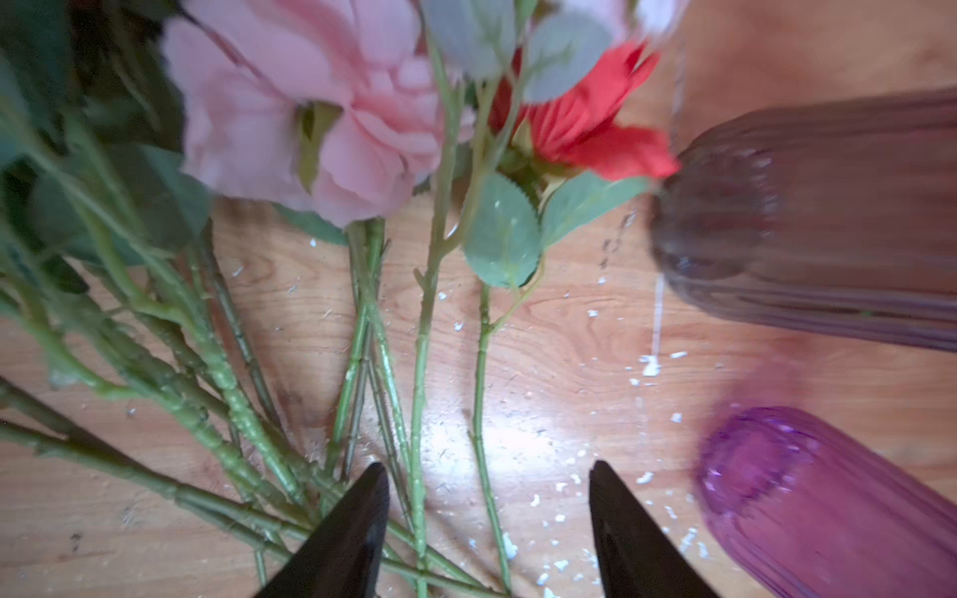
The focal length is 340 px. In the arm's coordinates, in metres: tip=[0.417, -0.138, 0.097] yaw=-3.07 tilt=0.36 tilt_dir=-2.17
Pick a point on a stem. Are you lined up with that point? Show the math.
Stem: pixel (486, 333)
Going straight down, the gripper lands at: (445, 357)
Offset right in the picture ≈ 0.019 m
Offset up in the picture ≈ 0.015 m
Picture right, in the arm's axes = (cos(yaw), sin(yaw)) = (cos(-3.07), sin(-3.07)) = (-0.997, -0.072)
Picture up, in the arm's axes = (-sin(yaw), cos(yaw)) = (0.072, -0.997)
Move = offset right × picture right + offset up × picture up = 0.019 × (-0.997, -0.072) + 0.015 × (0.072, -0.997) = (-0.018, -0.016) m
New position = tip + move = (0.417, -0.138) + (-0.018, -0.016) = (0.399, -0.154) m
Distance to move = √((-0.018)² + (-0.016)²) = 0.024 m
Lined up (within 0.02 m)? 0.024 ≥ 0.02, so no
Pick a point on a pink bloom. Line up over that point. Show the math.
Pink bloom: pixel (267, 57)
Going straight down, the gripper lands at: (445, 357)
Offset right in the picture ≈ -0.048 m
Offset up in the picture ≈ 0.102 m
Picture right, in the arm's axes = (cos(yaw), sin(yaw)) = (cos(-3.07), sin(-3.07)) = (-0.997, -0.072)
Picture up, in the arm's axes = (-sin(yaw), cos(yaw)) = (0.072, -0.997)
Move = offset right × picture right + offset up × picture up = -0.048 × (-0.997, -0.072) + 0.102 × (0.072, -0.997) = (0.055, -0.098) m
New position = tip + move = (0.417, -0.138) + (0.055, -0.098) = (0.472, -0.236) m
Distance to move = √(0.055² + (-0.098)²) = 0.112 m
Lined up before the move (within 0.02 m)? 0.112 ≥ 0.02, so no
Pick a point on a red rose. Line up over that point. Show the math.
Red rose: pixel (576, 133)
Going straight down, the gripper lands at: (445, 357)
Offset right in the picture ≈ 0.046 m
Offset up in the picture ≈ 0.097 m
Picture right, in the arm's axes = (cos(yaw), sin(yaw)) = (cos(-3.07), sin(-3.07)) = (-0.997, -0.072)
Picture up, in the arm's axes = (-sin(yaw), cos(yaw)) = (0.072, -0.997)
Move = offset right × picture right + offset up × picture up = 0.046 × (-0.997, -0.072) + 0.097 × (0.072, -0.997) = (-0.039, -0.100) m
New position = tip + move = (0.417, -0.138) + (-0.039, -0.100) = (0.378, -0.238) m
Distance to move = √((-0.039)² + (-0.100)²) = 0.107 m
Lined up before the move (within 0.02 m)? 0.107 ≥ 0.02, so no
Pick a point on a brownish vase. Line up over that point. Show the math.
Brownish vase: pixel (805, 210)
Going straight down, the gripper lands at: (445, 357)
Offset right in the picture ≈ 0.124 m
Offset up in the picture ≈ 0.070 m
Picture right, in the arm's axes = (cos(yaw), sin(yaw)) = (cos(-3.07), sin(-3.07)) = (-0.997, -0.072)
Picture up, in the arm's axes = (-sin(yaw), cos(yaw)) = (0.072, -0.997)
Move = offset right × picture right + offset up × picture up = 0.124 × (-0.997, -0.072) + 0.070 × (0.072, -0.997) = (-0.119, -0.079) m
New position = tip + move = (0.417, -0.138) + (-0.119, -0.079) = (0.298, -0.217) m
Distance to move = √((-0.119)² + (-0.079)²) = 0.143 m
Lined up before the move (within 0.02 m)? 0.143 ≥ 0.02, so no
